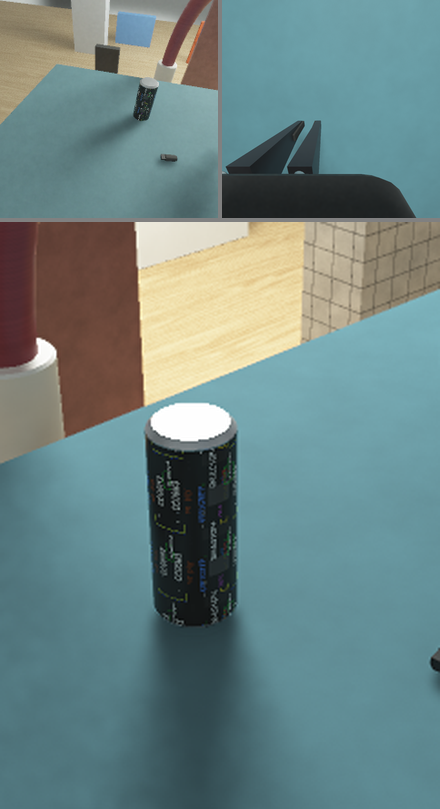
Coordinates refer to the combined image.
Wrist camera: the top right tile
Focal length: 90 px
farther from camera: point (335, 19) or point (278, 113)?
point (278, 113)
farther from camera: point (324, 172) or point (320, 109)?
point (324, 172)
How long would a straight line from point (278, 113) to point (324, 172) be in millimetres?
roughly 140 mm
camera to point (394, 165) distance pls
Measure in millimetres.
roughly 176 mm
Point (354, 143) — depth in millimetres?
roughly 165 mm
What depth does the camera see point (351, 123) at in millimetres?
roughly 155 mm
